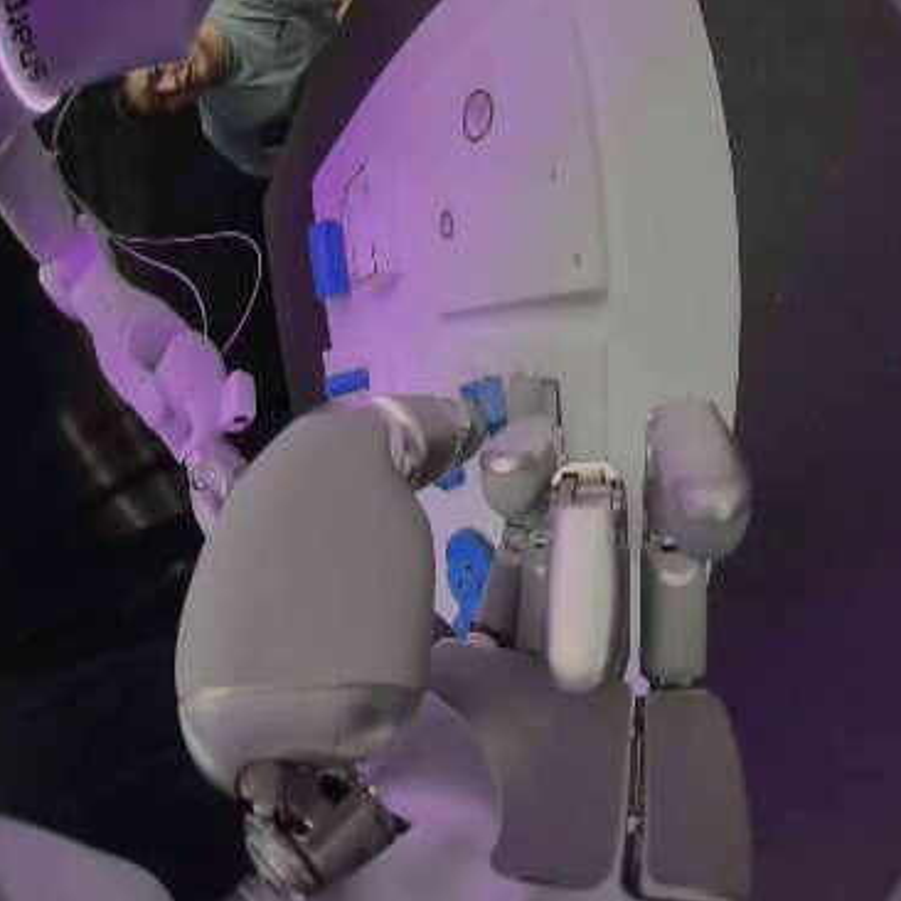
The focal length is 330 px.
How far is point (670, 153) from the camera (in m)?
0.085
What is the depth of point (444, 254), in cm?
17.8
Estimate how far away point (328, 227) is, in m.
0.269
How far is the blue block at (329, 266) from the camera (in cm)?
25.7
